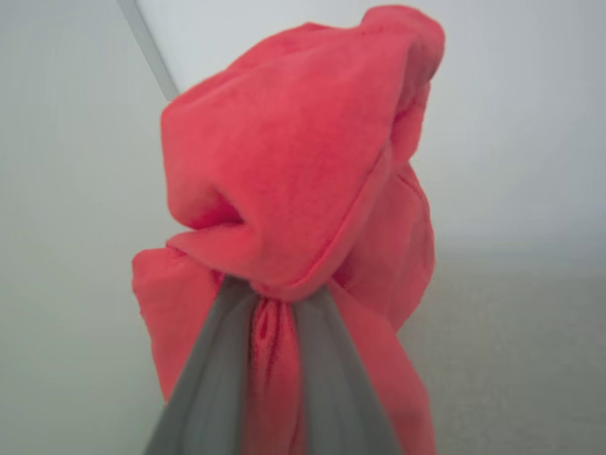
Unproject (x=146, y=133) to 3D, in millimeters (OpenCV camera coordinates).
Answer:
(-228, -137, 433)

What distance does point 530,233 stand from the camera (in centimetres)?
46.9

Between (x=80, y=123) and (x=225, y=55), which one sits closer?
(x=80, y=123)

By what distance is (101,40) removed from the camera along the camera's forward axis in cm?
37.0

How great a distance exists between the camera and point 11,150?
12.04 inches

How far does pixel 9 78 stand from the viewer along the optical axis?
1.031 ft

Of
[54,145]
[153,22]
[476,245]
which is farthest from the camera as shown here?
[476,245]

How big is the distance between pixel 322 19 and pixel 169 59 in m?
0.247

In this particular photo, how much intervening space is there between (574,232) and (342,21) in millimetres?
432

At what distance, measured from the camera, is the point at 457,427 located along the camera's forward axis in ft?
0.900

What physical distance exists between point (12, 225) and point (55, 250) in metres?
0.048

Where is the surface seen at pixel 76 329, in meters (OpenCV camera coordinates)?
(-0.271, 0.122, 0.352)

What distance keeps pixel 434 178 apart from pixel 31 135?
20.40 inches

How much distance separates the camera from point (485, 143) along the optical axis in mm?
413

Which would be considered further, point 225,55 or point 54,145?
point 225,55

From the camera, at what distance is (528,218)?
455 mm

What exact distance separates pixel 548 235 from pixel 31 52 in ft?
2.380

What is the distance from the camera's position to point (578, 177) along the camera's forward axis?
0.400m

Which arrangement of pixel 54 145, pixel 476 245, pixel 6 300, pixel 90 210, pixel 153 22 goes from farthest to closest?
1. pixel 476 245
2. pixel 153 22
3. pixel 90 210
4. pixel 54 145
5. pixel 6 300

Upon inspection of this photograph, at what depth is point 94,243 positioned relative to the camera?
370 millimetres

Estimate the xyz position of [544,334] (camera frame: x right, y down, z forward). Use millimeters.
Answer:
(250, 111, 327)

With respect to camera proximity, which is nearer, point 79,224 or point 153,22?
point 79,224

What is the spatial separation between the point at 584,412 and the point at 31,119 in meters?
0.612
